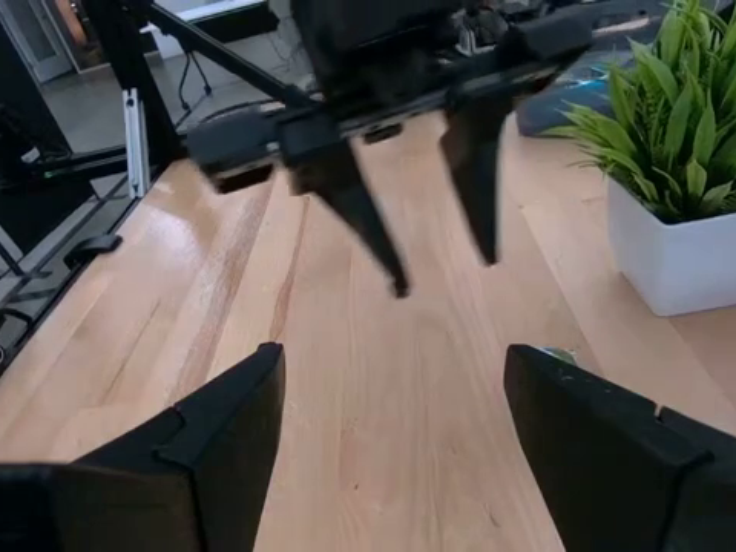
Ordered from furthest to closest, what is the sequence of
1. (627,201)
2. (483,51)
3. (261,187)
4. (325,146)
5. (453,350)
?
(261,187)
(453,350)
(627,201)
(483,51)
(325,146)

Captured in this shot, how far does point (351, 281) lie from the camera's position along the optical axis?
0.378 m

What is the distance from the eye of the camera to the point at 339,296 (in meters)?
0.367

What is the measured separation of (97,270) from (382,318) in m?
0.315

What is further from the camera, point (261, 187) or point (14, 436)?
point (261, 187)

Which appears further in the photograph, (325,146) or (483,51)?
(483,51)

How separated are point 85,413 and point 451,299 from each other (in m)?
0.255

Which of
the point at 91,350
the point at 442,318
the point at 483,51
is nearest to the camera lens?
the point at 483,51

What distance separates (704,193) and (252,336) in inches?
10.83

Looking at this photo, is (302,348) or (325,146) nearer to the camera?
(325,146)

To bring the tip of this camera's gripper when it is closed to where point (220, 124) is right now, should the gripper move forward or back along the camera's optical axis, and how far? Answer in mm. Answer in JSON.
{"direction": "forward", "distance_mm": 94}

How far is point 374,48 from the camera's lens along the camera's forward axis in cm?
20.7

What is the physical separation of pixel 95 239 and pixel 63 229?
2.684m

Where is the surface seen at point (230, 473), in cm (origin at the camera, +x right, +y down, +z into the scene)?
(-1.9, 2.8, 6.9)

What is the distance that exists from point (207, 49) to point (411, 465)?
0.583 meters

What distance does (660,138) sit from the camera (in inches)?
9.50

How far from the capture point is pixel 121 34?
61.0 cm

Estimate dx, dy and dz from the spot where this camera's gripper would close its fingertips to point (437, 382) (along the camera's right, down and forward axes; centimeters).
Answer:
(3.3, 4.1, 17.3)

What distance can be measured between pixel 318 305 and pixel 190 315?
0.106 meters

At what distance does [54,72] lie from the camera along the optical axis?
444.2 cm

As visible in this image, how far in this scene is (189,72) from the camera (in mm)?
4568

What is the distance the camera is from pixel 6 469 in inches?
1.34

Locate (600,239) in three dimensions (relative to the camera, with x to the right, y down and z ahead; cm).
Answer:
(16.3, -2.5, 35.7)

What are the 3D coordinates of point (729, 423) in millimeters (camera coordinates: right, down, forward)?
(163, 67, 229)

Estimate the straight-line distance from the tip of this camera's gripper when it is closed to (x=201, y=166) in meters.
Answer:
0.131

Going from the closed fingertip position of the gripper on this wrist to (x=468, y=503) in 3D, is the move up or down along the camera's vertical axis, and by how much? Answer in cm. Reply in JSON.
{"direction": "down", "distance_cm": 8.2}

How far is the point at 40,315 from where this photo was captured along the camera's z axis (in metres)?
0.436
